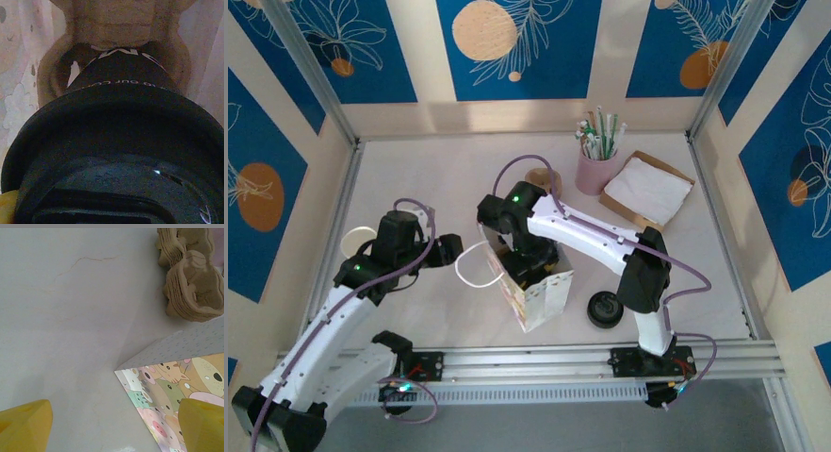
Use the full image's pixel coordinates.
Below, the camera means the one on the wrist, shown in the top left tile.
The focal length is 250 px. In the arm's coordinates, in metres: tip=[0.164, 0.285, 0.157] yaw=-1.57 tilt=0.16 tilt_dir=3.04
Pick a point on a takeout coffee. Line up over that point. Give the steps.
Takeout coffee: pixel (119, 173)
Where the gripper would land: (121, 204)
Error right in the image ≈ -0.001 m
Error up in the image ≈ 0.032 m
Image right, in the arm's axes = (cos(yaw), sin(yaw)) = (cos(-1.57), sin(-1.57)) = (0.001, -1.000)
Image up, in the arm's axes = (-sin(yaw), cos(yaw)) = (1.000, 0.001)
Move = error right × image right + error up × image up = -0.001 × (0.001, -1.000) + 0.032 × (1.000, 0.001) = (0.032, 0.001) m
New position = tip + move = (0.164, 0.285) + (0.032, 0.001) = (0.196, 0.286) m
Length of the move = √(0.032² + 0.001²) = 0.032 m
Lined up before the move (within 0.02 m)? 0.032 ≥ 0.02, so no
